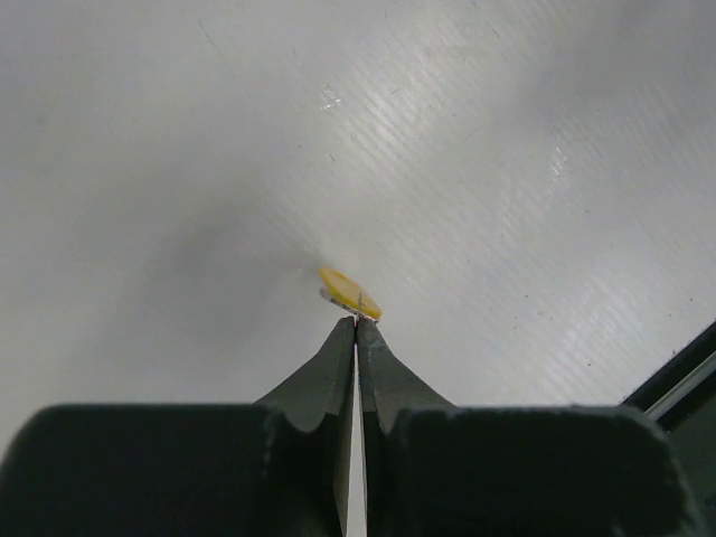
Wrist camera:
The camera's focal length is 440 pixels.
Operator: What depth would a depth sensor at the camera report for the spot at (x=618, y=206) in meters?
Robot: The z-distance from the camera to the spot at (x=618, y=206) is 0.217 m.
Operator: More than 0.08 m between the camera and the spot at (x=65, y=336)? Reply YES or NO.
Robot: YES
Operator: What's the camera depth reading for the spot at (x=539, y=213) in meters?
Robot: Looking through the camera, the spot at (x=539, y=213) is about 0.213 m away.
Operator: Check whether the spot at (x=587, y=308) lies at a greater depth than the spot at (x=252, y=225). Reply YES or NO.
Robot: YES
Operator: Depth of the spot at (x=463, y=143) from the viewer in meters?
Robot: Seen from the camera, the spot at (x=463, y=143) lies at a depth of 0.200 m.
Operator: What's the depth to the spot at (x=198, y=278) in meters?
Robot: In camera coordinates, the spot at (x=198, y=278) has a depth of 0.201 m.
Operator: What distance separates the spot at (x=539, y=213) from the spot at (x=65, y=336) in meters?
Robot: The 3D distance between the spot at (x=539, y=213) and the spot at (x=65, y=336) comes to 0.231 m.
